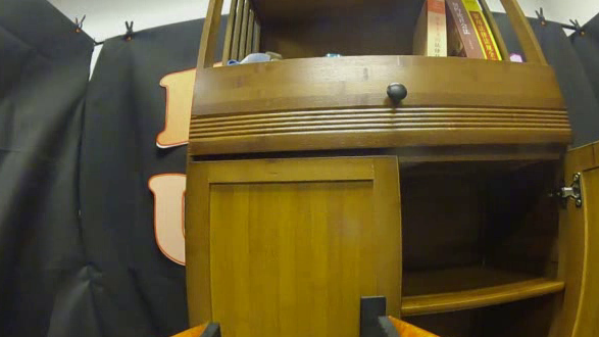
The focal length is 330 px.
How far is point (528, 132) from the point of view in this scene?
382mm

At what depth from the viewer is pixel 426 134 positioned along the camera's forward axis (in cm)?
39.9

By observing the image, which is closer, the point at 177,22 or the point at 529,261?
the point at 529,261

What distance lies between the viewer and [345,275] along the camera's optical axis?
382mm

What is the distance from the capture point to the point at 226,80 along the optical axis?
18.09 inches

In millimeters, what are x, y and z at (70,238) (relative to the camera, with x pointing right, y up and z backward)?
(-737, -251, -844)

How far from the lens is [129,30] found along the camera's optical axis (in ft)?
3.85

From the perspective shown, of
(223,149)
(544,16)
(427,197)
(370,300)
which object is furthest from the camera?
(544,16)

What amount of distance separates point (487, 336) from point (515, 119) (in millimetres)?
588

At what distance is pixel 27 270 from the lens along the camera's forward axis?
2.125 feet

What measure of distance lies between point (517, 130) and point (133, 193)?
107.9 centimetres

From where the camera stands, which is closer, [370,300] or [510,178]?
[370,300]

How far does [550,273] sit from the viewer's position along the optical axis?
1.283 feet

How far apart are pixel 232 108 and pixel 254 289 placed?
27.8 cm

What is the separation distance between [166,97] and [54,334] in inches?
37.68

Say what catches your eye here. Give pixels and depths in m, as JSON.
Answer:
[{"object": "inner shelf", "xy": [482, 289], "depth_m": 0.407}, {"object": "wooden shoe cabinet", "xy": [380, 110], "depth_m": 0.415}]

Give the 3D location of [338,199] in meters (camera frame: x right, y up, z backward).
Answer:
(0.048, -0.044, -0.402)

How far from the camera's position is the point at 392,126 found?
1.337 ft
